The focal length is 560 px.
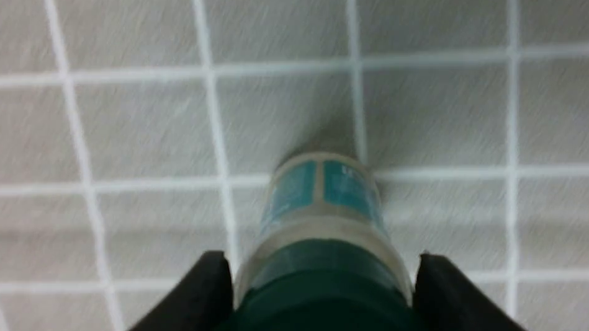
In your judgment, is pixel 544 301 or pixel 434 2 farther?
pixel 544 301

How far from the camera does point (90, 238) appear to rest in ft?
0.741

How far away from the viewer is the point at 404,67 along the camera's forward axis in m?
0.193

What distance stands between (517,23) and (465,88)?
27mm

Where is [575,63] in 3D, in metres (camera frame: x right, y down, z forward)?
(0.095, -0.035, 0.187)

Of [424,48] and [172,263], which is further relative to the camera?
[172,263]

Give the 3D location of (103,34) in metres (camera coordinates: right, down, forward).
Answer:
(-0.068, -0.047, 0.203)

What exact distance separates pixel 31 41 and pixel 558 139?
19.2 cm

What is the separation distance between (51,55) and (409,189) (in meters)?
0.140

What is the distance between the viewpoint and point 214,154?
0.210 metres

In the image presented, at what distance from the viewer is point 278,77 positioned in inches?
7.85

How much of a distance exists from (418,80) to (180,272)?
0.118 m

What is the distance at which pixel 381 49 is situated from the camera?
19.2cm

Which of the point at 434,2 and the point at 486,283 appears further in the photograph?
the point at 486,283

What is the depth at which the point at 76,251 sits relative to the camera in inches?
8.99

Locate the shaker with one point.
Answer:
(318, 198)

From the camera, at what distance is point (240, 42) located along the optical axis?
0.649ft

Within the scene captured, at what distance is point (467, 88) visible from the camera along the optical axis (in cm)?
19.3
